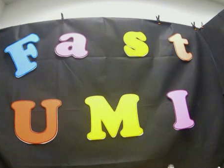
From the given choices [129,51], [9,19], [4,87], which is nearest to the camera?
[4,87]

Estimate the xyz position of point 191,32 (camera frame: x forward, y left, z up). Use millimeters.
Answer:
(1224, -717, 551)

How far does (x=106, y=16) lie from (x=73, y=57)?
57.4cm

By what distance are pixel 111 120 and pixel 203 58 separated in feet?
3.012

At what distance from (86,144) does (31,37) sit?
2.896ft

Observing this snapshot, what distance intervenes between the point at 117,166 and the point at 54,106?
53.2 cm

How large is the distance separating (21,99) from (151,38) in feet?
3.334

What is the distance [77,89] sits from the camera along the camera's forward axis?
894mm

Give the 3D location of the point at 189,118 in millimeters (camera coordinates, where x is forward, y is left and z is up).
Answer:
(902, -503, -228)

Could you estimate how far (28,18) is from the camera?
1501 millimetres

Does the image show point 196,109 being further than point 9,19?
No

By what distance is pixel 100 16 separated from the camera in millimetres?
1122

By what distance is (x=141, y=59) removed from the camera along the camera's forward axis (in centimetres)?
103.5

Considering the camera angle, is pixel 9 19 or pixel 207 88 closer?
pixel 207 88

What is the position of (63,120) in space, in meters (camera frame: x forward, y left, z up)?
(0.813, 0.267, -0.228)

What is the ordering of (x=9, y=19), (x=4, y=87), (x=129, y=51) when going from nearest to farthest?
(x=4, y=87)
(x=129, y=51)
(x=9, y=19)

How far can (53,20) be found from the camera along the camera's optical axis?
3.378 ft

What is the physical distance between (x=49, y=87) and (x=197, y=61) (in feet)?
3.494

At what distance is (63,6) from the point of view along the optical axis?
1554 mm

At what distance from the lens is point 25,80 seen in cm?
86.3

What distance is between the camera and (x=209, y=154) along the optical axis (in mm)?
777

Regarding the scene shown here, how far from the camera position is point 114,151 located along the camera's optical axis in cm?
79.0

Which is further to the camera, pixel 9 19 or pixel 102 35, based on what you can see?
pixel 9 19
